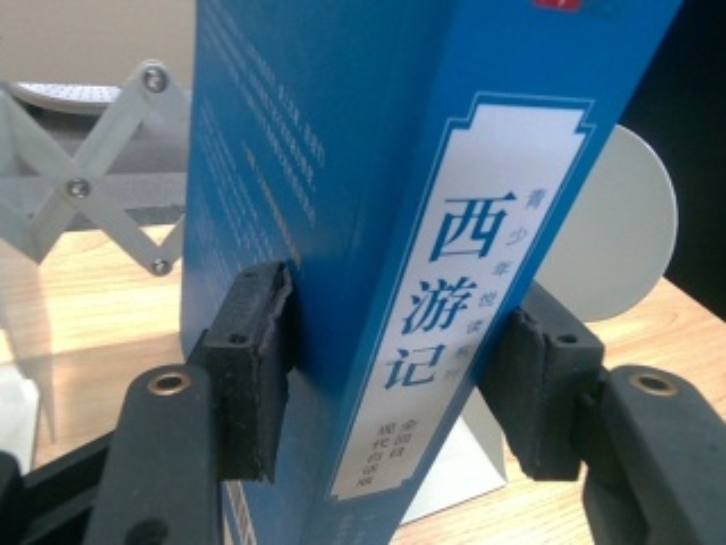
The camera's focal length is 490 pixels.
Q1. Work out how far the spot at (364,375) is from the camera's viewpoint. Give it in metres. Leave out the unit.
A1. 0.074

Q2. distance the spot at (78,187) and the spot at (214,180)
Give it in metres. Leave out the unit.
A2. 0.090

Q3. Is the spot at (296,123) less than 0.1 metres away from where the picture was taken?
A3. yes

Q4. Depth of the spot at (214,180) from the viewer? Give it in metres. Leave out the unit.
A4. 0.163

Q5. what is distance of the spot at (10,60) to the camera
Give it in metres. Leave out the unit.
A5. 1.101

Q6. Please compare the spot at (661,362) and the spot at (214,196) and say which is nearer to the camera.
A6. spot at (214,196)

